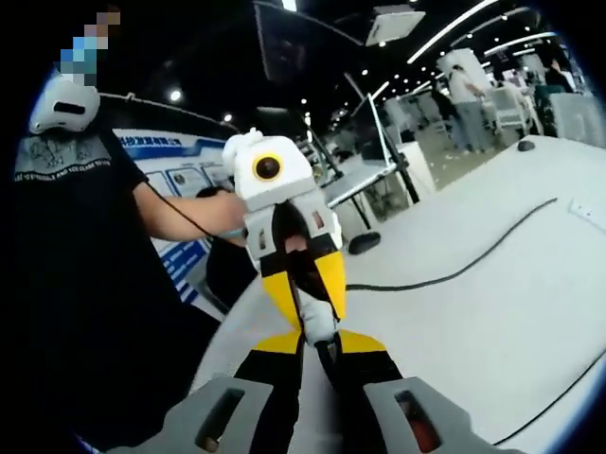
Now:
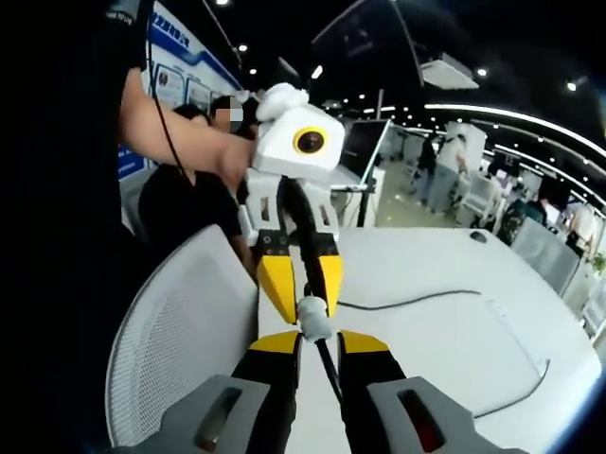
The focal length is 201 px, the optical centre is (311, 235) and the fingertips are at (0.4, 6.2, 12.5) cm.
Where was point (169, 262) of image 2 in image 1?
[229, 317]
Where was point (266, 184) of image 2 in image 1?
[262, 218]
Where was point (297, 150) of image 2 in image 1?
[264, 180]
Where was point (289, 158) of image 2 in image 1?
[263, 189]
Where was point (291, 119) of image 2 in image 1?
[242, 161]
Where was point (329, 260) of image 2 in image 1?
[324, 260]
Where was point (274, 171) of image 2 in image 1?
[262, 205]
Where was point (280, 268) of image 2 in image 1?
[278, 283]
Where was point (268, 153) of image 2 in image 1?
[246, 195]
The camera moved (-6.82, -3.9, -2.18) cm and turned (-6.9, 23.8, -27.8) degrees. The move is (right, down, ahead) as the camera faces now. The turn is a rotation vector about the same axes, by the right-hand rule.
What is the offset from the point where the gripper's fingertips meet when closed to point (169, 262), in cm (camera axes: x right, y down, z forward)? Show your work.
Match in image 1: (229, 317)
Lens distortion: too large to triangulate
Depth ≈ 21.8 cm
Right of the camera ≈ -19.0 cm
Down from the camera ≈ 3.7 cm
From the fingertips = (right, down, depth) - fingertips = (-19.0, 3.7, 21.8) - (0.4, 6.2, 12.5) = (-19.4, -2.5, 9.3) cm
Would the fingertips close on that exact spot? no
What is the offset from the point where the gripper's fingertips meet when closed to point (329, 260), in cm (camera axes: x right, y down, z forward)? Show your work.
Match in image 1: (324, 260)
Lens distortion: small
Without the rotation = (324, 260) rotated by (6.9, -23.8, 27.8) degrees = (233, 219)
Parallax in x = 233 - 329 = -96 px
Pixels from centre = 233 - 311 = -78 px
Depth = (focal length * move right - pixels from centre * move ahead) / parallax = (201 * (-6.82) - (-78) * (-2.18)) / (-96) = (-1370.82 - 170.04) / (-96) = -1540.86 / (-96) = 16.1 cm
Right of the camera = (x - centre x) * depth / focal length = (329 - 311) * 16.1 / 201 = 1.4 cm
Down from the camera = (y - centre y) * depth / focal length = (260 - 235) * 16.1 / 201 = 2.0 cm
From the fingertips = (right, down, depth) - fingertips = (1.4, 2.0, 16.1) - (0.4, 6.2, 12.5) = (1.0, -4.2, 3.6) cm
Would the fingertips close on that exact spot? no
